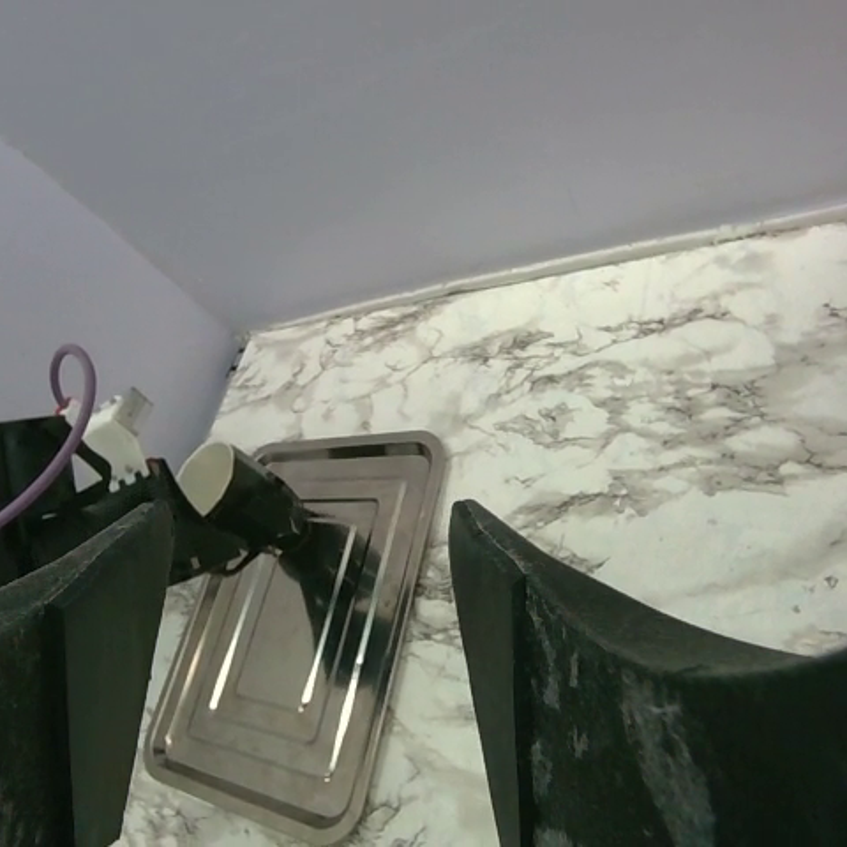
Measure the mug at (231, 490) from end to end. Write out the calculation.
Physical size ≈ 13.3 cm
Edge pixels: (187, 458), (302, 540)
Size in the image = sqrt((302 - 187)^2 + (540 - 458)^2) = 141 px
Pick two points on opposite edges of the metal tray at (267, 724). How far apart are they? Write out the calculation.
Physical size ≈ 35.1 cm
Edge pixels: (242, 814), (363, 436)
Size in the image = sqrt((363 - 242)^2 + (814 - 436)^2) = 397 px
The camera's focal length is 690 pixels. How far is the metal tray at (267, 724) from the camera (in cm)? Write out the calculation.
Distance from the camera = focal length * physical size / size in the image = 690 * 35.1 / 397 = 61.0 cm
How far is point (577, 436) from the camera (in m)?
0.557
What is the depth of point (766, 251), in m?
0.541
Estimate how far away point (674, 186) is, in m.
0.567
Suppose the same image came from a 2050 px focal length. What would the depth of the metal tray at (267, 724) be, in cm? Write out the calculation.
Distance from the camera = focal length * physical size / size in the image = 2050 * 35.1 / 397 = 181.2 cm
